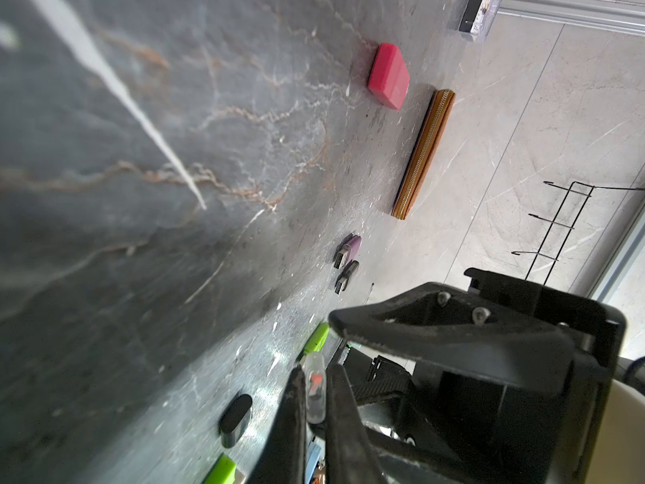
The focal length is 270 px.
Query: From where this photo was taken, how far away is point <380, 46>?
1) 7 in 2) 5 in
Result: 2
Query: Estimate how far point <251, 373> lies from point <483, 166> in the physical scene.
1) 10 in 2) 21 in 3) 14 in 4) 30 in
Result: 4
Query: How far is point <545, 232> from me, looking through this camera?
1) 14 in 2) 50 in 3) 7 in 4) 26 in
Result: 4
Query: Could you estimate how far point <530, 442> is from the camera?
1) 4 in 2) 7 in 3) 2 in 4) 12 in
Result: 1
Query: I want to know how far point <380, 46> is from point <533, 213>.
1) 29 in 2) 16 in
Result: 1
